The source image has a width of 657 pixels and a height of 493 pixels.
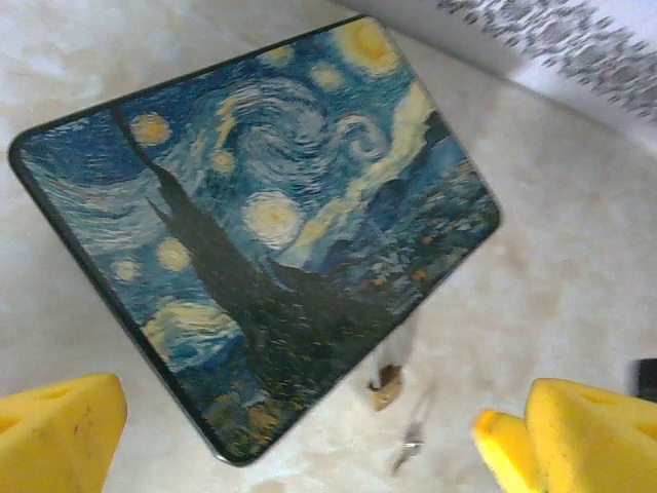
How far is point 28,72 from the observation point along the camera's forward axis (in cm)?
25.8

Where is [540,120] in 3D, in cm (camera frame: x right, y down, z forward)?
(26.7, -15.8, 48.8)

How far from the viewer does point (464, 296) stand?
37.1 centimetres

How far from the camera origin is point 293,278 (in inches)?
8.26

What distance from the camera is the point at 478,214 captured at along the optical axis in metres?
0.28

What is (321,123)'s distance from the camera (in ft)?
0.79

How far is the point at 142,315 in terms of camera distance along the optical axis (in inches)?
6.91

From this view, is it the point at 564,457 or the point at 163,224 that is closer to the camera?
the point at 564,457

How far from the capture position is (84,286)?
0.24m

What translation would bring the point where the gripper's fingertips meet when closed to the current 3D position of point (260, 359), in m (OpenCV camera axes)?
(-0.030, 0.018, 0.099)

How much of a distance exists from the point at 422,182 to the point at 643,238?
0.45 metres

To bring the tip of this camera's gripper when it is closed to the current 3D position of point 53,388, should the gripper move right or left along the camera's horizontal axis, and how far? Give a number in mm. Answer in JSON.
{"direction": "left", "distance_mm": 56}

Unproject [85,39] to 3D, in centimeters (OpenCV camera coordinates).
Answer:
(-16.5, -14.7, 27.8)

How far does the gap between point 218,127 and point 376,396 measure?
206mm

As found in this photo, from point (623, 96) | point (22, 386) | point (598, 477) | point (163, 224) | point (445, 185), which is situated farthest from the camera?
point (623, 96)

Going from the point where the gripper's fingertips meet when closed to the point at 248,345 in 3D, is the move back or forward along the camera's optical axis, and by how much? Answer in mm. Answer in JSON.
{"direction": "forward", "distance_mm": 98}

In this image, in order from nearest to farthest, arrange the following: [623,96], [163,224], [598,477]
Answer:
[598,477] → [163,224] → [623,96]

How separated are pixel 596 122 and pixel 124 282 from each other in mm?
619

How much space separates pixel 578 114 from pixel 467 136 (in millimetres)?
222

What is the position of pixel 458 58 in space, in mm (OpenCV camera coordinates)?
(154, -217, 453)

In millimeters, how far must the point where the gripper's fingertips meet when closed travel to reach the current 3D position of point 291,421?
110

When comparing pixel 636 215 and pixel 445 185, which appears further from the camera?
pixel 636 215

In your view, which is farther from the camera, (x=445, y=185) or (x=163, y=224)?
(x=445, y=185)

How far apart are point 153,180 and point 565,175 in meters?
0.48

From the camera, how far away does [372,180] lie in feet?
0.81

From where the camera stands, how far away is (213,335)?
186 millimetres

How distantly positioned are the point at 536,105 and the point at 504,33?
112 millimetres
